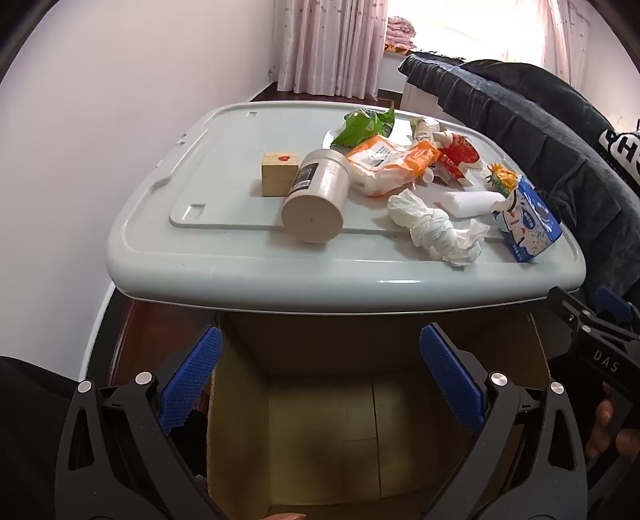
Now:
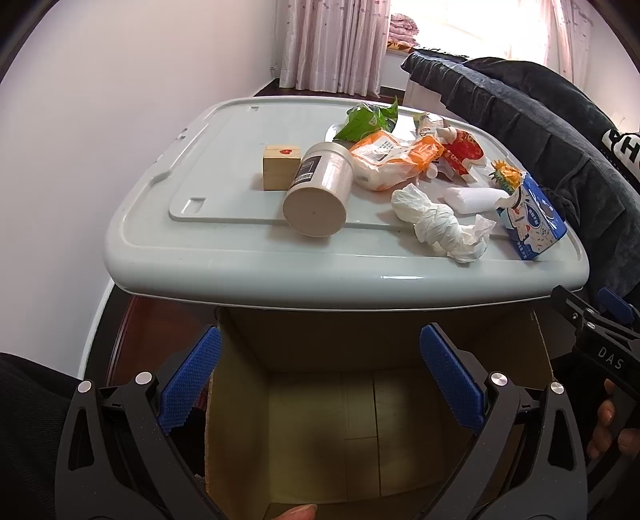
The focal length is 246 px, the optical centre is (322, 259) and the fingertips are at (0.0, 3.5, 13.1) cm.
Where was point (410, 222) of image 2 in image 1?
[406, 227]
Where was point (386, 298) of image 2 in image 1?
[384, 301]
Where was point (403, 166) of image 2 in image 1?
[399, 171]
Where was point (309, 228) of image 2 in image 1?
[307, 234]
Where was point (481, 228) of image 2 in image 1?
[475, 232]
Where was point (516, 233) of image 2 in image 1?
[511, 235]
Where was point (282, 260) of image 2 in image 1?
[281, 266]
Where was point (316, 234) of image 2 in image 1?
[314, 240]
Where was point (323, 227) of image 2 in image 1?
[320, 233]
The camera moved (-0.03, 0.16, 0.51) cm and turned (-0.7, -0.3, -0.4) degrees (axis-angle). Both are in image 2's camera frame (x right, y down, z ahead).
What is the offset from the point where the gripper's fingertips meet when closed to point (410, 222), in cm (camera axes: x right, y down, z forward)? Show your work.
Same point in image 1: (406, 227)
Lens distortion: small
Corrected for the turn = (406, 227) rotated by (0.7, 0.3, 0.4) degrees = (408, 224)
Shift in x = 408 - 410 = -2 px, too small to triangulate
Depth by eye ≈ 19.8 cm
Right of the camera ≈ 7.5 cm
Down from the camera ≈ -3.2 cm
From the fingertips = (right, down, depth) - fingertips = (7.5, -3.2, 19.8) - (0.0, 3.5, 13.1) = (7.5, -6.7, 6.7) cm
Between the fingers? no
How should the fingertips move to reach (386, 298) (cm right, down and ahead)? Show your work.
Same point in image 1: (384, 301)
Lens distortion: small
Corrected for the turn = (384, 301) rotated by (0.7, 0.3, 0.4) degrees = (385, 298)
Shift in x = 385 - 386 = -1 px, too small to triangulate
Depth by eye ≈ 17.3 cm
Right of the camera ≈ 4.7 cm
Down from the camera ≈ 2.8 cm
From the fingertips = (right, down, depth) - fingertips = (4.7, 2.8, 17.3) - (0.0, 3.5, 13.1) = (4.7, -0.7, 4.2) cm
Between the fingers? no
